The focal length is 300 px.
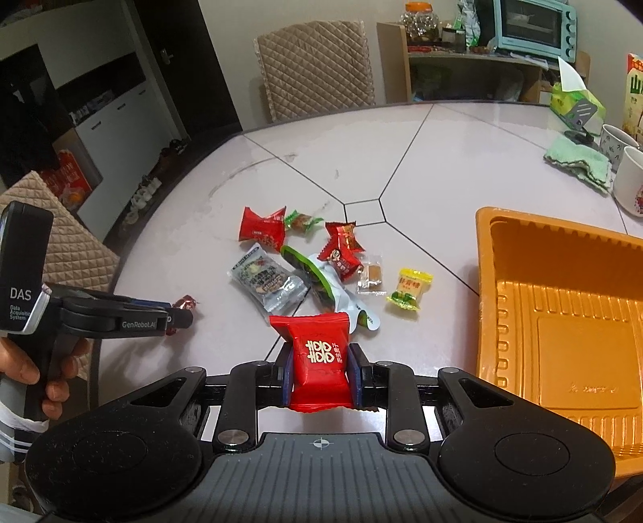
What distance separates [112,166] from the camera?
70.49 inches

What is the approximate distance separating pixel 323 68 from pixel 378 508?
125.4cm

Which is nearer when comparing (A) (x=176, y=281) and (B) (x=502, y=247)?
(B) (x=502, y=247)

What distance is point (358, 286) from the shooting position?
11.21 inches

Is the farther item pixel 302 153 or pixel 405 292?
pixel 302 153

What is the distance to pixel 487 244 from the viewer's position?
0.670ft

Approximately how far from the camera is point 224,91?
7.748 feet

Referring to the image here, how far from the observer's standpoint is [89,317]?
5.92 inches

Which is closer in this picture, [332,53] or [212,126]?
[332,53]

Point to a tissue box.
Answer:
(574, 100)

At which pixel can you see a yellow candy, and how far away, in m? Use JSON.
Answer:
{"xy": [410, 288], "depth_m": 0.257}

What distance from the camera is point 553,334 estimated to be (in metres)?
0.207

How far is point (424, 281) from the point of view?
26.2 centimetres

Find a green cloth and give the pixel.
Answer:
(579, 161)

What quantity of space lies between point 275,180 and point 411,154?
0.214 m

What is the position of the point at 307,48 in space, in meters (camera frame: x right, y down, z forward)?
(-0.054, -0.876, 0.903)

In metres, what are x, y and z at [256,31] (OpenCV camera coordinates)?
(-0.290, -1.090, 0.975)

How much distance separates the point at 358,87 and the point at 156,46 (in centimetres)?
250.1

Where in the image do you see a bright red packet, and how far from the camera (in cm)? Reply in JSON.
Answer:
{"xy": [319, 359], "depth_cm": 12.7}

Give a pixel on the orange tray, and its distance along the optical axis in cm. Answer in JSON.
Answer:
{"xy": [563, 305], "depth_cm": 21.9}

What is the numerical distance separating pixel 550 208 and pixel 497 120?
296 mm

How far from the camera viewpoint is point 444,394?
0.261ft
